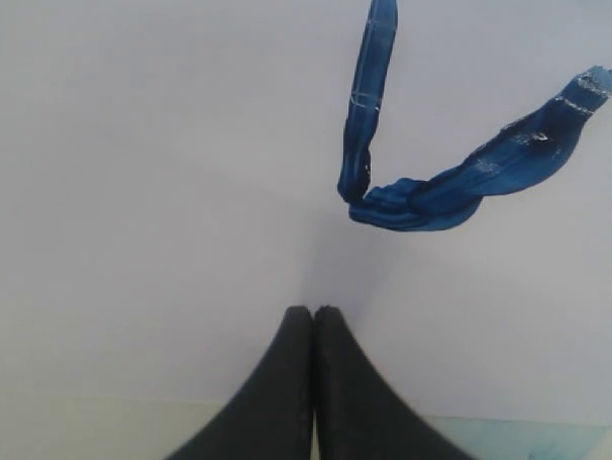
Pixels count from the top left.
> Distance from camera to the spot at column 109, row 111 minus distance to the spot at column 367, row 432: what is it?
78 mm.
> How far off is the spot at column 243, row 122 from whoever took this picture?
155 mm.
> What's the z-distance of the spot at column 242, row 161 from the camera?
152 mm.
